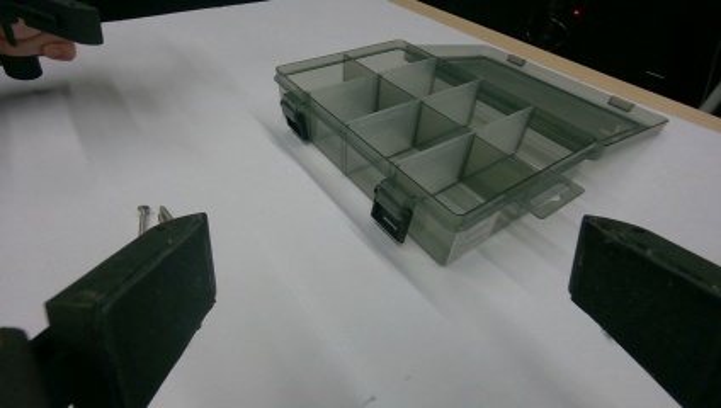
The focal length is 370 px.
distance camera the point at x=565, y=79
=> Approx. 0.372 meters.
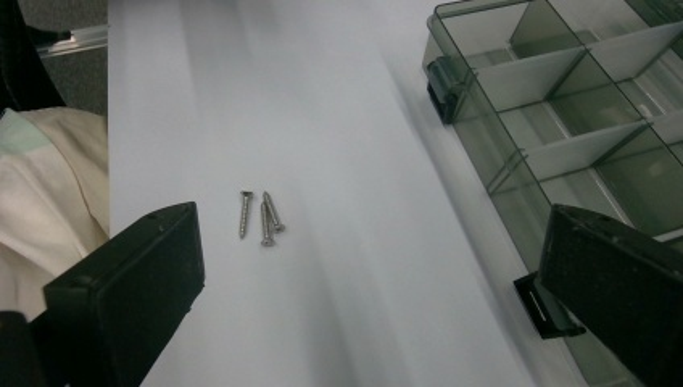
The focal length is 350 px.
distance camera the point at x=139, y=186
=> Approx. 0.189 meters.
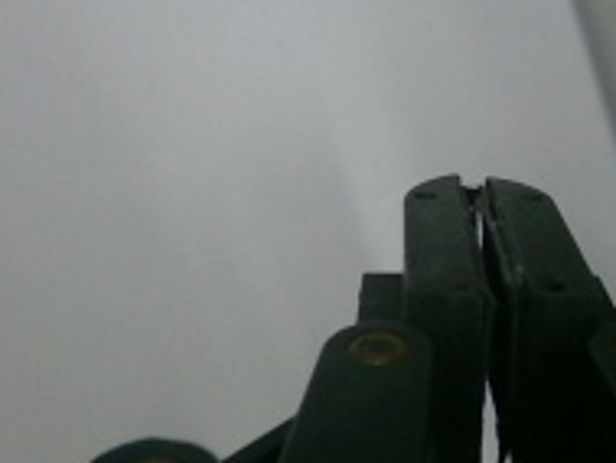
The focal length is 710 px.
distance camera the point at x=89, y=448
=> Approx. 0.163 meters.
